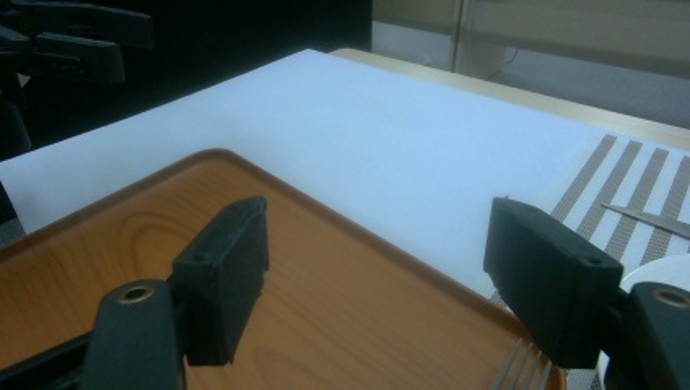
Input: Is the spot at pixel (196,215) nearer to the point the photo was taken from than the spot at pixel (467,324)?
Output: No
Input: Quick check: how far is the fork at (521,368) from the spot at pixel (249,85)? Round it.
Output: 50 cm
